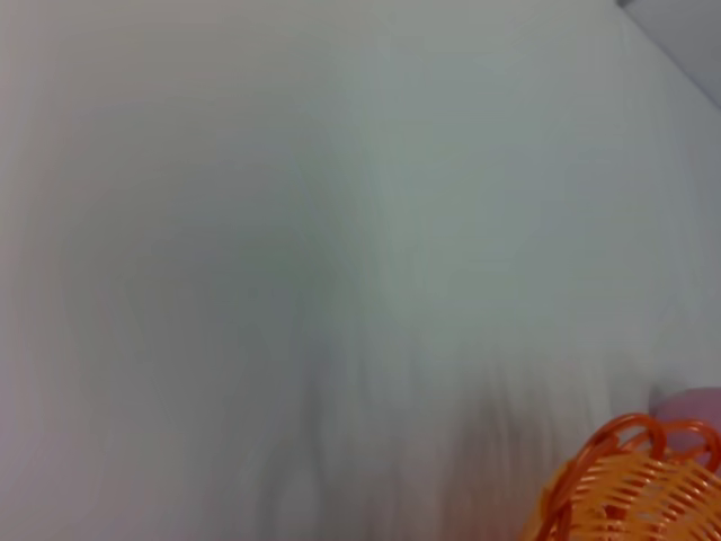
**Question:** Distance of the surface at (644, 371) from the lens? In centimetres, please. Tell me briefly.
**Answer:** The depth of the surface at (644, 371) is 33.5 centimetres.

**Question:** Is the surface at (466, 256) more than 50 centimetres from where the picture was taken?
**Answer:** no

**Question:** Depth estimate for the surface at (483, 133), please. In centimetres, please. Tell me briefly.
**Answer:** The estimated depth of the surface at (483, 133) from the camera is 29.0 centimetres.

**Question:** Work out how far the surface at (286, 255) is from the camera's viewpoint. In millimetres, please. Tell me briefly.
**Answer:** The surface at (286, 255) lies at roughly 187 millimetres from the camera.

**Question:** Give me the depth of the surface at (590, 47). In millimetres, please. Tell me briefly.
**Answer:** The surface at (590, 47) appears at a camera distance of 420 millimetres.

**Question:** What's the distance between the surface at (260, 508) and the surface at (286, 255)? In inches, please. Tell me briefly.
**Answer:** Going straight from the surface at (260, 508) to the surface at (286, 255) covers 2.6 inches.

